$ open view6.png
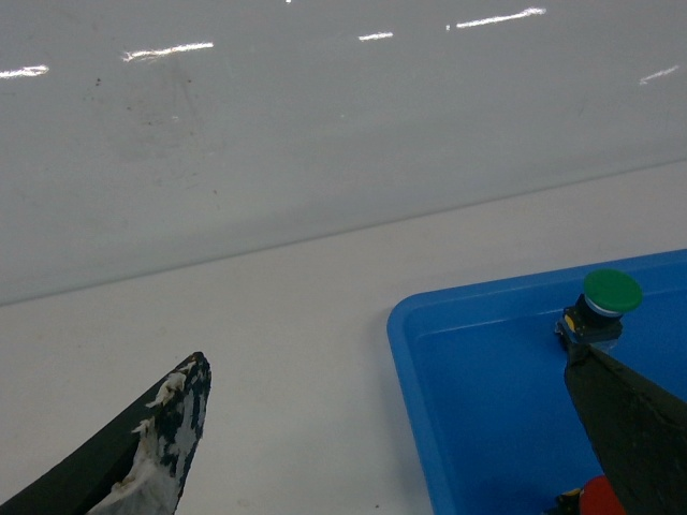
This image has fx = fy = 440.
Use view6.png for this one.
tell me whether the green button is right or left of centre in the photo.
right
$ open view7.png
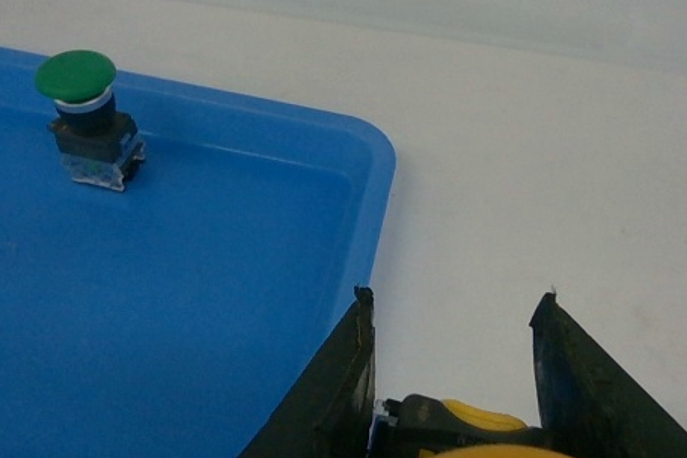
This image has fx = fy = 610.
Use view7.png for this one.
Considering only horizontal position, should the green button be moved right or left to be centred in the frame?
right
